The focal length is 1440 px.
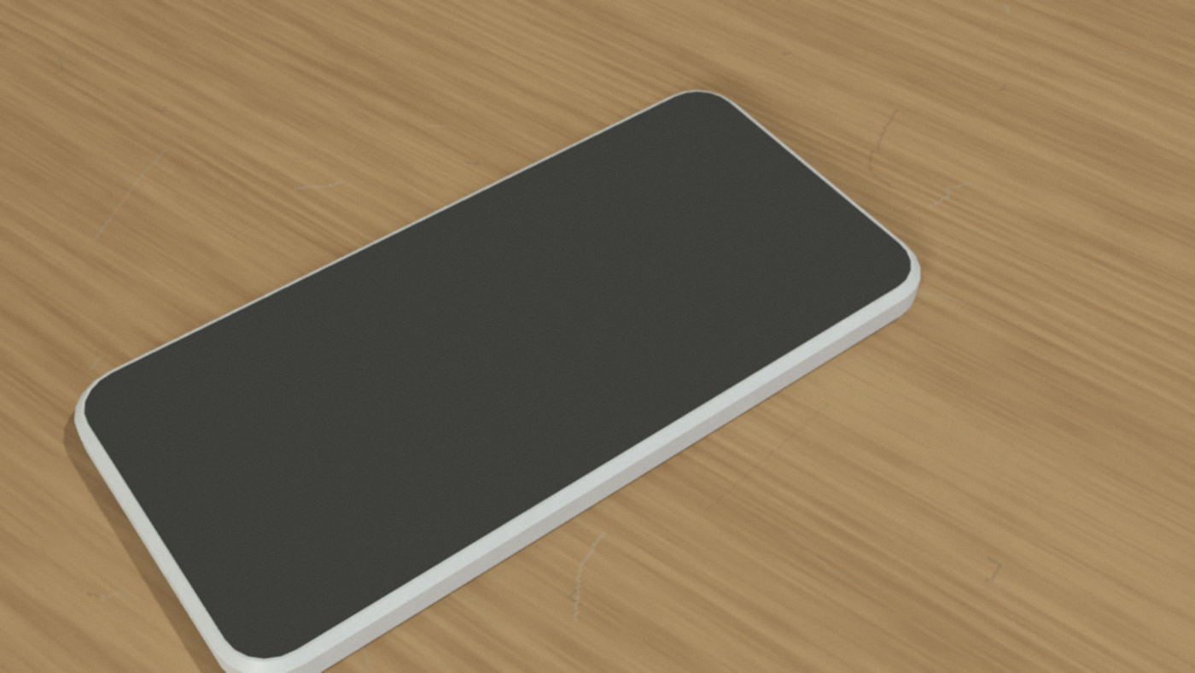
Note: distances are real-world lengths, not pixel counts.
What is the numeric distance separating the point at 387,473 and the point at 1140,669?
127 millimetres

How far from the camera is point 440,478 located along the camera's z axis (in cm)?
24.3

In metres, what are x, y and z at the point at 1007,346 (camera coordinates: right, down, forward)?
(0.078, 0.002, 0.274)

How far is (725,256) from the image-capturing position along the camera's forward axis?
277 mm

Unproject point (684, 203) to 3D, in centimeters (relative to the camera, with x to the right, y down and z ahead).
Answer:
(1.7, -2.6, 28.6)

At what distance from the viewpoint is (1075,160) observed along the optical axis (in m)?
0.31

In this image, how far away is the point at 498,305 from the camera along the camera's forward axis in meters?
0.27

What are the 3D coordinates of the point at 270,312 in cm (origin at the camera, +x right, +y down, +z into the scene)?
(-6.1, -0.5, 26.7)

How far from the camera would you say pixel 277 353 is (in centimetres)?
26.0

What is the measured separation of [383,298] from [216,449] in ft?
0.14

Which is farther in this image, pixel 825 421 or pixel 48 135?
pixel 48 135

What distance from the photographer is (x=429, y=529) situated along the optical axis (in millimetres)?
236

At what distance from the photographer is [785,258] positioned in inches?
10.89

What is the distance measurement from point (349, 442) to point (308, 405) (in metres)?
0.01

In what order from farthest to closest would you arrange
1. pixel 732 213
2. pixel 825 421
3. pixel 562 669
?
pixel 732 213 > pixel 825 421 > pixel 562 669

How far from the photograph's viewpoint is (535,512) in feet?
0.79

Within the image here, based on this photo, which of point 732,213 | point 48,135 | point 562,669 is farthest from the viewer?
point 48,135

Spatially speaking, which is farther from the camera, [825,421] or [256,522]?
[825,421]

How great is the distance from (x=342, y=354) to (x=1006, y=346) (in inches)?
4.90

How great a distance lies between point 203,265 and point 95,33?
82 mm

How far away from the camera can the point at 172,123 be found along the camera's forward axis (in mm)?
313

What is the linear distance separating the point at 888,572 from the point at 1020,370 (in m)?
0.05
